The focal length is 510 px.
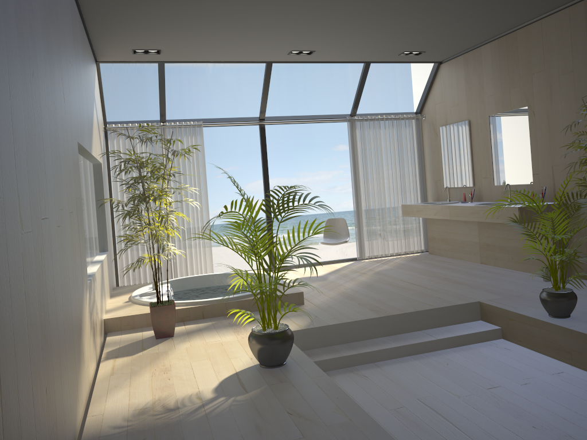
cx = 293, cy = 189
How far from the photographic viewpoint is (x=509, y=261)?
590 centimetres

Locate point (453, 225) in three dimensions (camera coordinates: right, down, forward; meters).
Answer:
(2.18, 0.49, 6.92)

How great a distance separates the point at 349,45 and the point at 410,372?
378 centimetres

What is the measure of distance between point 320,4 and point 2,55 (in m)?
3.40

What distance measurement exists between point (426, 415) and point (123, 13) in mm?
3910

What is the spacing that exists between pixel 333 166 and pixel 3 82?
16270 millimetres

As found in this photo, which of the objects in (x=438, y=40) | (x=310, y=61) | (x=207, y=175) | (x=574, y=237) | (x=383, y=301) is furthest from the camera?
(x=207, y=175)

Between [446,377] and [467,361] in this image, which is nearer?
[446,377]

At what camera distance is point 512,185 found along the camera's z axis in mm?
5965

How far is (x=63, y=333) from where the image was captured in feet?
7.66

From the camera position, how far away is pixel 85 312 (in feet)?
10.4

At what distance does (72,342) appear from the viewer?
2.57 metres

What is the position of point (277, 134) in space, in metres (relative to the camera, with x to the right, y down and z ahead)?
(-0.56, -1.89, 17.55)

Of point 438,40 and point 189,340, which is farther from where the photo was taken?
point 438,40

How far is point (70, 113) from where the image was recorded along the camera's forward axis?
3186 millimetres

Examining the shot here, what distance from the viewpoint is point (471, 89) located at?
258 inches

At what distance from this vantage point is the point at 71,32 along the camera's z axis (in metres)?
3.56

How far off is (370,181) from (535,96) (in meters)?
2.59

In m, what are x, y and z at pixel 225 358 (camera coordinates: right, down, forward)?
(-0.47, 1.16, 3.49)

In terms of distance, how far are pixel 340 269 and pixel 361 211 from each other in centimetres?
101

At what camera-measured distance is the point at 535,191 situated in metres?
5.62

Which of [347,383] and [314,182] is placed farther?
[314,182]

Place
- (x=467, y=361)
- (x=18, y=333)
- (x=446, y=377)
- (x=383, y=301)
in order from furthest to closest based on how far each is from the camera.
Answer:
(x=383, y=301) > (x=467, y=361) > (x=446, y=377) > (x=18, y=333)
